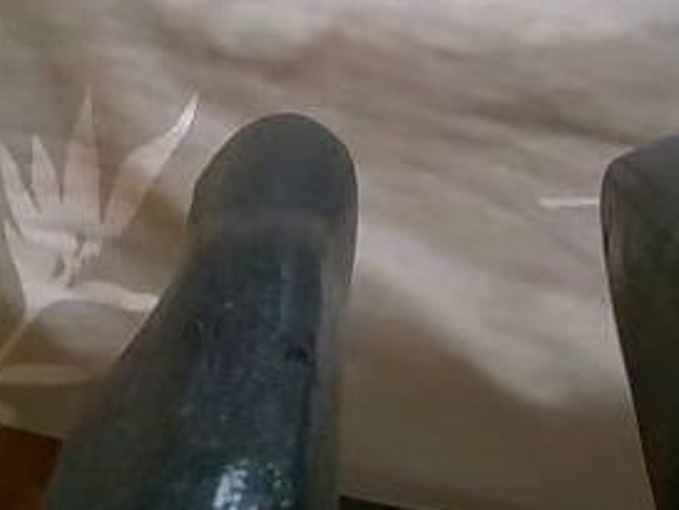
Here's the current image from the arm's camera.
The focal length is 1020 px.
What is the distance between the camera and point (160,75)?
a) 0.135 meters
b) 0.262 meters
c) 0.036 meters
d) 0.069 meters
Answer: b
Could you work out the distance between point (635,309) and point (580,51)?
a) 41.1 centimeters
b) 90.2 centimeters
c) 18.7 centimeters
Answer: c
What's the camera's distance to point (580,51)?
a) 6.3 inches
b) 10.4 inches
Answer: b
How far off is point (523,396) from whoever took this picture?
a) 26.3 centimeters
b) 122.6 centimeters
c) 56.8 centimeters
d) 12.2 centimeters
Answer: a
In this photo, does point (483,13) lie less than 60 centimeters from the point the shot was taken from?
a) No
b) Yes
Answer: b
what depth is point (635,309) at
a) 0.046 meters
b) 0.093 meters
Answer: b
